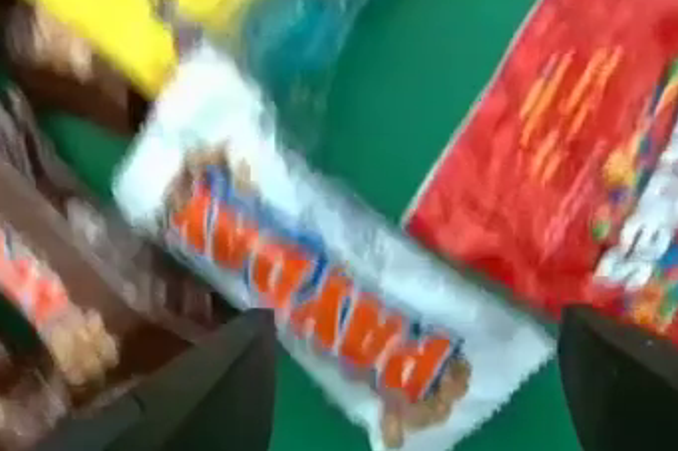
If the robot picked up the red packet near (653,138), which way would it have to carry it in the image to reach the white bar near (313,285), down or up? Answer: down
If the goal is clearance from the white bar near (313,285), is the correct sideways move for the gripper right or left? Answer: right
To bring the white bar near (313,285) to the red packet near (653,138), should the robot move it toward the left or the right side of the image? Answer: right
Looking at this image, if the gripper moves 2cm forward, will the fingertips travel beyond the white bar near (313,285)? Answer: no
